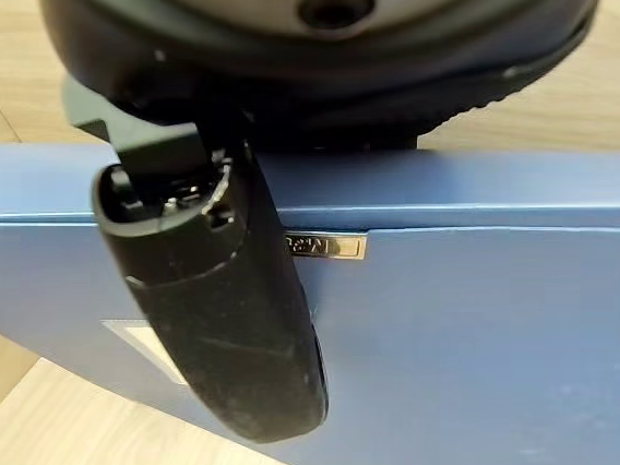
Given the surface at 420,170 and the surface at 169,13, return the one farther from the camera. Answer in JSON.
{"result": "surface at 420,170"}
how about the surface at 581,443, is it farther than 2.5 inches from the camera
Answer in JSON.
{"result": true}
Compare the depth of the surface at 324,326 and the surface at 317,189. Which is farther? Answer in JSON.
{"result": "surface at 324,326"}
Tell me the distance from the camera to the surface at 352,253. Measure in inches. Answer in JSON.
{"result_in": 3.0}
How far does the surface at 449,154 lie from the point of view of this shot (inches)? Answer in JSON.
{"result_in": 3.0}
